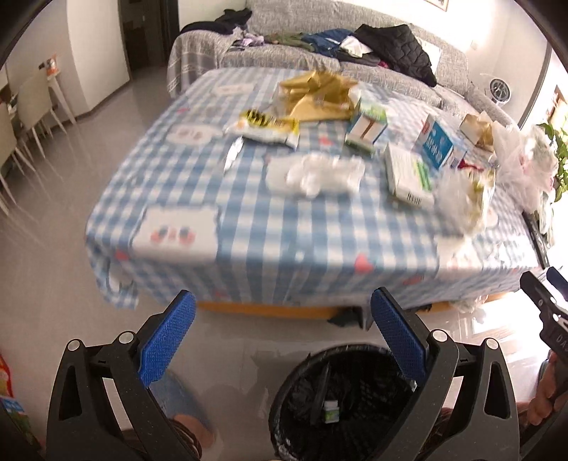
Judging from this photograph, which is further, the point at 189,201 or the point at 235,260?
the point at 189,201

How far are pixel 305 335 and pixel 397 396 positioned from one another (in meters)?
0.336

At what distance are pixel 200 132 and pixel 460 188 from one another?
379 mm

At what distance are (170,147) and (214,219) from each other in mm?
162

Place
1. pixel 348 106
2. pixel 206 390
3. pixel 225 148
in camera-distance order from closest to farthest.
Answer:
pixel 225 148 → pixel 348 106 → pixel 206 390

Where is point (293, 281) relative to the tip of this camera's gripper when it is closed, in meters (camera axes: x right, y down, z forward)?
(0.012, 0.016, 0.094)

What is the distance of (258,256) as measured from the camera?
7.80 inches

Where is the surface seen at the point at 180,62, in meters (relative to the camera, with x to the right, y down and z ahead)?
(-0.539, -0.903, 0.794)

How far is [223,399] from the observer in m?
0.471

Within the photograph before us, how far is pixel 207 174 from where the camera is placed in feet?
0.819

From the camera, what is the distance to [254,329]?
59.3 centimetres

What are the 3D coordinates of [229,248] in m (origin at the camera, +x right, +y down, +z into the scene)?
(-0.049, 0.015, 0.199)

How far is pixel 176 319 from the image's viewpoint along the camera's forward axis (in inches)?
3.38

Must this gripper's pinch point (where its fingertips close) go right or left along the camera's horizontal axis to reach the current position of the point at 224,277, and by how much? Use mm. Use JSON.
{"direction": "left", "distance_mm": 61}

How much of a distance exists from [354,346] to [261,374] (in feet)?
1.088

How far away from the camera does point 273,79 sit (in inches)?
17.72

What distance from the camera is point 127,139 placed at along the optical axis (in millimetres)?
1203

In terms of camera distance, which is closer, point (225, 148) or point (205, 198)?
point (205, 198)

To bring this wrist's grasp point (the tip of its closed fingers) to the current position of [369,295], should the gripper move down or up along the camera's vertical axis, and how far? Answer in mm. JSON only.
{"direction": "down", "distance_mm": 47}

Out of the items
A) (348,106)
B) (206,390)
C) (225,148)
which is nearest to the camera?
(225,148)

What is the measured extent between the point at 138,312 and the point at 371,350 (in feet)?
2.223

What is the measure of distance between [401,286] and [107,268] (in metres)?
0.406

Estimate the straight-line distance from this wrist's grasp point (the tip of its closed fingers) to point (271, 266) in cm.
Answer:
7.0

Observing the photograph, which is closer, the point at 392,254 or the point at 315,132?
the point at 392,254

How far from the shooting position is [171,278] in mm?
247

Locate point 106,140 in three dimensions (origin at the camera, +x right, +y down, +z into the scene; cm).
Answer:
(-141.5, -74.1, 121.2)

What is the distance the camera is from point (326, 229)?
0.218 metres
